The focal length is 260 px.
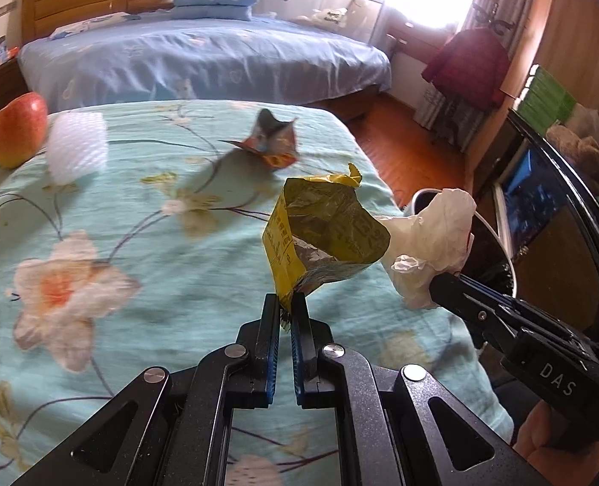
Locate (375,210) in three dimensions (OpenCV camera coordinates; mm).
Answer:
(73, -30, 243)

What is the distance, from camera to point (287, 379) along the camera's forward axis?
0.13m

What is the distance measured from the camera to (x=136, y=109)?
0.27m

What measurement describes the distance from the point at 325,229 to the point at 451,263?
0.273ft

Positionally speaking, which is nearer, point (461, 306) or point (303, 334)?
point (303, 334)

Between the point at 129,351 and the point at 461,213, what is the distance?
201 millimetres

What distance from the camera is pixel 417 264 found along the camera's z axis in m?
0.14

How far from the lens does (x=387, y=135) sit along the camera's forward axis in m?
1.61

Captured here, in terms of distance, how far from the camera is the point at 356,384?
6.5 centimetres

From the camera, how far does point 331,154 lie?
0.942ft

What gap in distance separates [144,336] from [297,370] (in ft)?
0.33

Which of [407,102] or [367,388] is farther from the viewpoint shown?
[407,102]

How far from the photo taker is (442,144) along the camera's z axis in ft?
6.22

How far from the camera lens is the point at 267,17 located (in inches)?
61.99

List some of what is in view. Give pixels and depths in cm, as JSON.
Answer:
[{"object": "foil packet", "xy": [273, 146], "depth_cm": 22.5}, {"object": "quilt", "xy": [132, 218], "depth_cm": 17.1}, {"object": "wrapper", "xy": [435, 244], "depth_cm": 13.4}, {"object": "yellow packet", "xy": [320, 235], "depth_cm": 10.2}]

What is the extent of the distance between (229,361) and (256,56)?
677mm

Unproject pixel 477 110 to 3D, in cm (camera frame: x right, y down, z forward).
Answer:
(151.6, -108.0, 162.1)

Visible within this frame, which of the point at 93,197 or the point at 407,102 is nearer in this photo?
the point at 93,197
